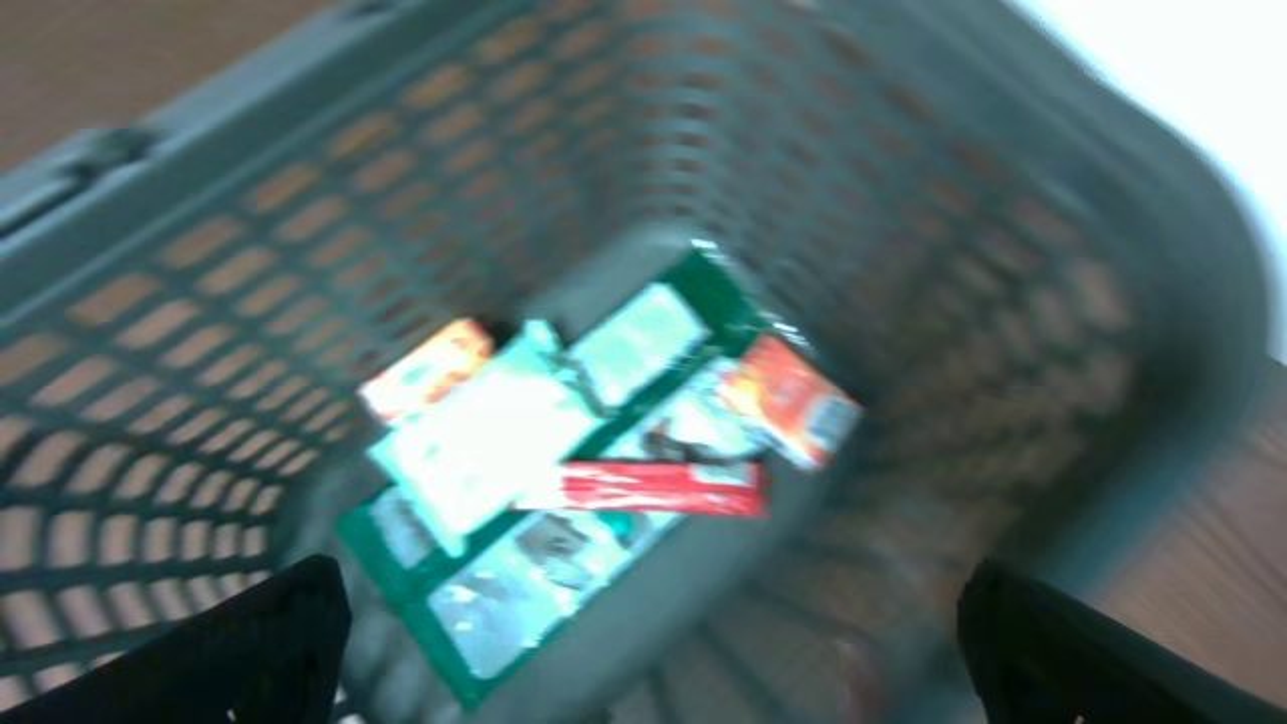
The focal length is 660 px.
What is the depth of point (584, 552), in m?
0.404
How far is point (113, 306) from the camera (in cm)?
24.1
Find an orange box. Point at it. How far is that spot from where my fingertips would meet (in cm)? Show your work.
Where the fingertips would meet: pixel (640, 593), depth ≈ 9.5 cm
Orange box: pixel (775, 391), depth ≈ 41.4 cm
Forward = object depth - fingertip depth = 41.4 - 9.5 = 31.9 cm
Right of the fingertips ≈ 8.2 cm
Down from the fingertips ≈ -1.6 cm
Distance = sqrt(forward^2 + right^2 + down^2) = sqrt(31.9^2 + 8.2^2 + (-1.6)^2) = 33.0 cm
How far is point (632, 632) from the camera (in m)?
0.394
